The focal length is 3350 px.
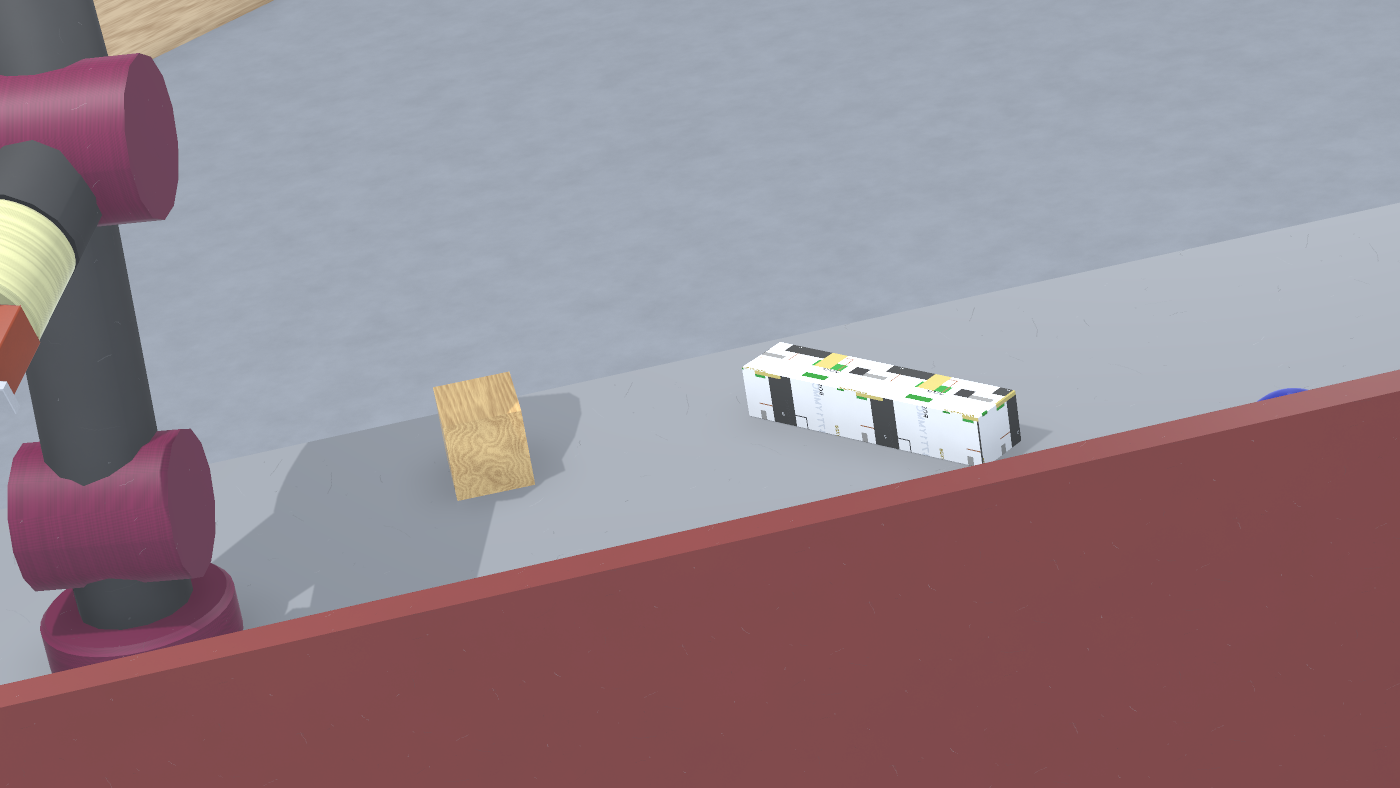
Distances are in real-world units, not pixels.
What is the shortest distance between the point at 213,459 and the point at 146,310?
0.515 meters

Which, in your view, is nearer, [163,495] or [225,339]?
[163,495]

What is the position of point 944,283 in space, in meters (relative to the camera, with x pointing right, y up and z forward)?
(0.303, 0.137, 4.150)

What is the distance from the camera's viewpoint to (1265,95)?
4.556m

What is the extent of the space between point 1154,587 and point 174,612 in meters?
0.751

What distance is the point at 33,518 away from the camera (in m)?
1.989

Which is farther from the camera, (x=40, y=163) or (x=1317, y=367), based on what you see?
(x=1317, y=367)

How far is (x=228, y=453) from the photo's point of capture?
401.1cm

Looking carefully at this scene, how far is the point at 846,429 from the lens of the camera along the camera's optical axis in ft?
7.181

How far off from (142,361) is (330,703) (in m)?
0.606

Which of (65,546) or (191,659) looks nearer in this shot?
(191,659)

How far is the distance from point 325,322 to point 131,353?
235.0 cm

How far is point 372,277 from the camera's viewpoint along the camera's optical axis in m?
4.442

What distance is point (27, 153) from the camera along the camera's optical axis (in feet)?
5.859

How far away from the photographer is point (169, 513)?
1.977m

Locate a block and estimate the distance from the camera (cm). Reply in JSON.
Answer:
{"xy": [484, 436], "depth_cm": 217.8}

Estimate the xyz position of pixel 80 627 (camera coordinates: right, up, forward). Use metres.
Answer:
(-0.377, -0.142, 2.035)

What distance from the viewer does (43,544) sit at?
1.992 m
